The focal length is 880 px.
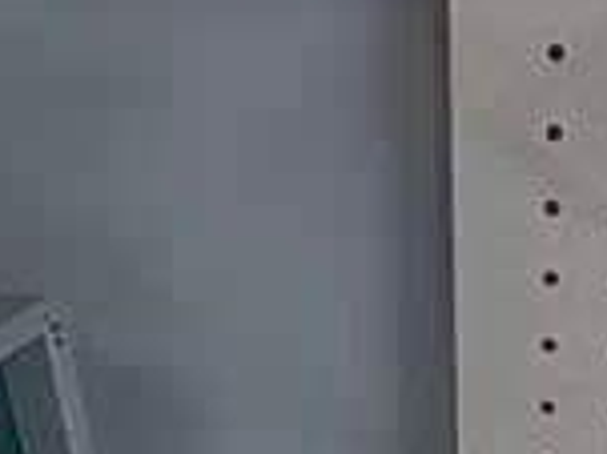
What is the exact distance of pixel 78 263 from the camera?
45.1 centimetres

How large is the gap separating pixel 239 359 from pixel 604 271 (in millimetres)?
189

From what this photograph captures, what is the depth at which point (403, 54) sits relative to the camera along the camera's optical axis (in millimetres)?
355

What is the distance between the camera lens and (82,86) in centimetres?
41.7

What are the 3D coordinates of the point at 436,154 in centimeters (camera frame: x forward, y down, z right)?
(36.4, -3.0, 5.6)

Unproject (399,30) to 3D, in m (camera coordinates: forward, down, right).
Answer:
(0.352, -0.078, 0.039)

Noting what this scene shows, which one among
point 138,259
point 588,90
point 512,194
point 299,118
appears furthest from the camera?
point 138,259

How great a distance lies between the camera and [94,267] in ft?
1.469

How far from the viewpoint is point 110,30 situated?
402 millimetres

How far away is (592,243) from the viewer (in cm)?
32.2

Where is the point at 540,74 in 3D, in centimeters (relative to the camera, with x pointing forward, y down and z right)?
(31.0, -5.6, 8.6)

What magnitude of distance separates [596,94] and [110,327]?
26.6 centimetres

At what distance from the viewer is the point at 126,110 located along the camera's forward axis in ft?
1.354

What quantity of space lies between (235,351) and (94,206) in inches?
3.63

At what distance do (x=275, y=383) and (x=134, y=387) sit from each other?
0.249 feet

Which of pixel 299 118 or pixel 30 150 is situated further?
pixel 30 150

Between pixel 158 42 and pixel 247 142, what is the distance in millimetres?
54

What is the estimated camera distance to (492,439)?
0.365 metres

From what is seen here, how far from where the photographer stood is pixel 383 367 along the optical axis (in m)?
0.408

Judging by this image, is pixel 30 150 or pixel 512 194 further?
pixel 30 150

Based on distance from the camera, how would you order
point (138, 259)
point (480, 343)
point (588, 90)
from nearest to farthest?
point (588, 90), point (480, 343), point (138, 259)

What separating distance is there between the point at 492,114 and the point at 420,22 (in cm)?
5.2

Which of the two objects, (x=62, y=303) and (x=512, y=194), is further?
(x=62, y=303)
